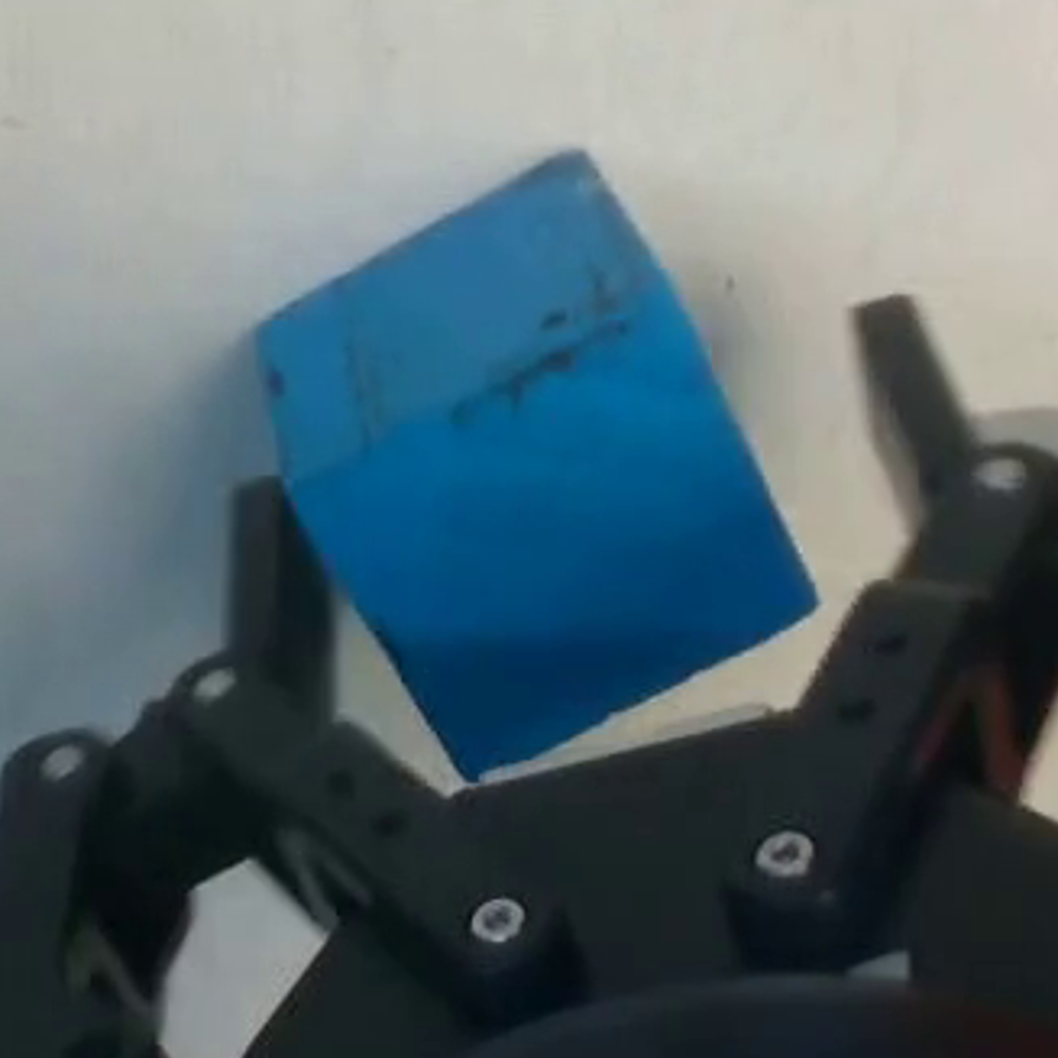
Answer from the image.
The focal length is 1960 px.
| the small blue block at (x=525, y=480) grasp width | 4.5 cm |
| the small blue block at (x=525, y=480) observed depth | 21.1 cm |
